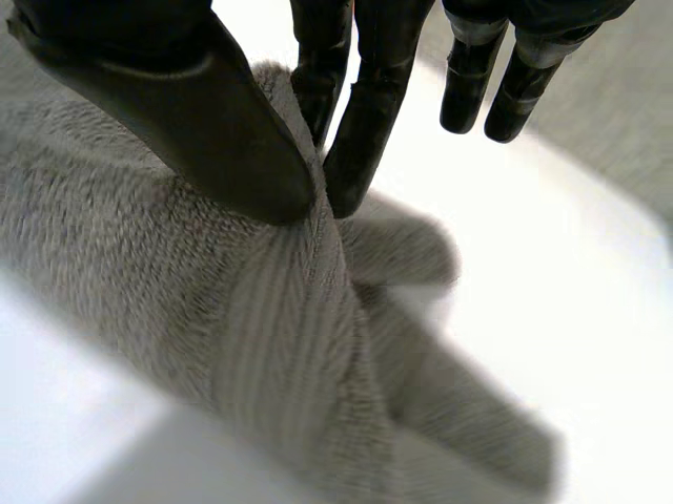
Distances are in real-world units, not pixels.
Q1. Compute the norm of the vector from the point at [628, 382] to the point at [639, 321].
A1. That's roughly 8.8 cm.

Q2. Depth estimate for the point at [639, 321], please.
A2. Maybe 33.2 cm.

Q3. Which is the more distant of the point at [546, 268] and the point at [573, 93]?
A3. The farther one is the point at [573, 93].

Q4. How much further from the camera does the point at [594, 332] appear to be than the point at [598, 390]?
A4. Close to 3.8 cm.

Q5. How much more distant than the point at [636, 477] is the point at [628, 382]?
A5. Estimated 5.1 cm.

Q6. Judging from the image, how far is the point at [636, 477] from the point at [598, 390]?
A6. Roughly 4.8 cm.

